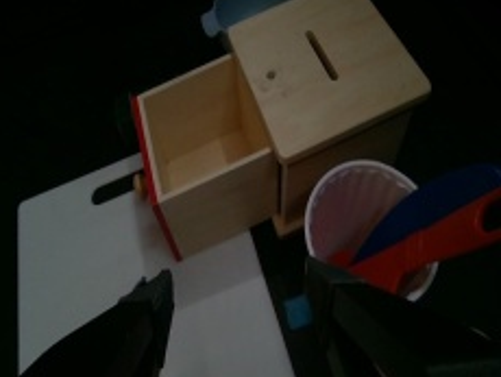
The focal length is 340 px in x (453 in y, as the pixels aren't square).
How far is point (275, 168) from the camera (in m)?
0.335
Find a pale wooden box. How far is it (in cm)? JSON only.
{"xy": [316, 81], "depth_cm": 32.1}
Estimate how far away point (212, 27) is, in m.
0.489
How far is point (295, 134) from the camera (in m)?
0.304
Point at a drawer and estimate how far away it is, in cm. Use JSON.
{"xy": [177, 123], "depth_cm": 41.1}
